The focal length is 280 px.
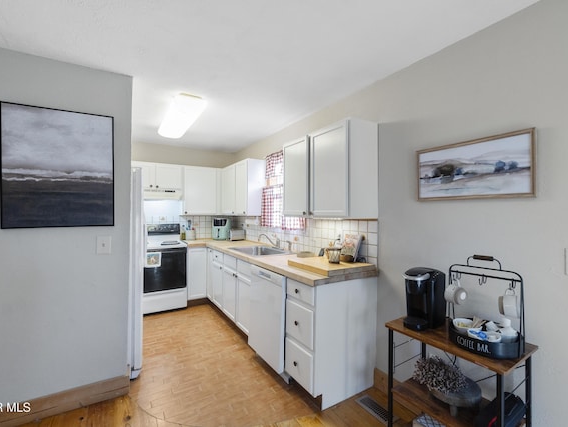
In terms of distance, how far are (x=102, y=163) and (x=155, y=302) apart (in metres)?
2.29

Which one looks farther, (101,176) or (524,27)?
(101,176)

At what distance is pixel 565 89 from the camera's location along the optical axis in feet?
4.12

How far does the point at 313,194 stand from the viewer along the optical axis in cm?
247

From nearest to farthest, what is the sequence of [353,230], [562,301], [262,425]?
[562,301]
[262,425]
[353,230]

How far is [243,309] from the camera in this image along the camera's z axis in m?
2.98

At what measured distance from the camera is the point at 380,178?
220 centimetres

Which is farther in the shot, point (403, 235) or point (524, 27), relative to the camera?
point (403, 235)

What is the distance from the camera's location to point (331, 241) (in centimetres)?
275

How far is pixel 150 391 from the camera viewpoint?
7.34ft

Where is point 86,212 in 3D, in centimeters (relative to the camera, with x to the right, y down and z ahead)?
(-143, -1, 212)

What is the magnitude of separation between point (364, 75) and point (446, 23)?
0.68m

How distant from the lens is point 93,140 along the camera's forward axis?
2.13m

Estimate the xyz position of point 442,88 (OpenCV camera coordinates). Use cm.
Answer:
(103, -81, 178)

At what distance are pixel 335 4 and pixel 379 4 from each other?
0.22 m

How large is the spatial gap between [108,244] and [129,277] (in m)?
0.31

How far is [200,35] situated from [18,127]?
1.36 meters

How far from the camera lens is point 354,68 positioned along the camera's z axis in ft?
6.74

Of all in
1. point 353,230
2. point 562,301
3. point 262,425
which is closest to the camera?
point 562,301

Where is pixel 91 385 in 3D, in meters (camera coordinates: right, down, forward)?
(-1.39, 1.24, 2.12)

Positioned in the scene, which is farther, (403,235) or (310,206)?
(310,206)

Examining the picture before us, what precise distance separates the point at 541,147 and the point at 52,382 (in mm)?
3303

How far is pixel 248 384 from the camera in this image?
2281 millimetres
